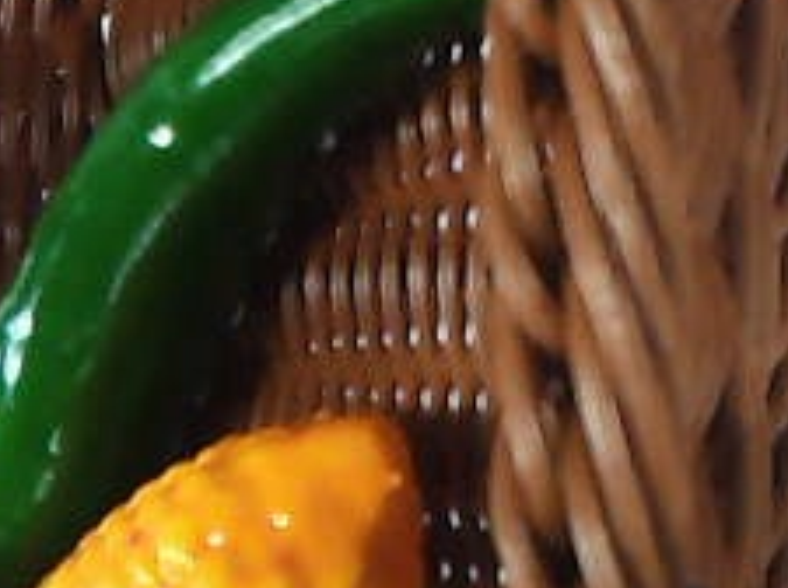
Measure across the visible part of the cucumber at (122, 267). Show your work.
Real span ≈ 3.0 cm
Edges: (42, 214), (232, 340)
Span in pixels = √((232 - 42)² + (340 - 214)²) = 228 px
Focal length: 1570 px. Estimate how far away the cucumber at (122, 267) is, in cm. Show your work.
Distance from the camera = focal length × real span / span in pixels = 1570 × 3.0 / 228 = 20.7 cm
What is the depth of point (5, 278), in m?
0.252
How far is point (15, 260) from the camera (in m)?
0.253
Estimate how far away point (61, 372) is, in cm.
20.5
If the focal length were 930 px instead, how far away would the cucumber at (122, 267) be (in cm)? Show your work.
Distance from the camera = focal length × real span / span in pixels = 930 × 3.0 / 228 = 12.2 cm
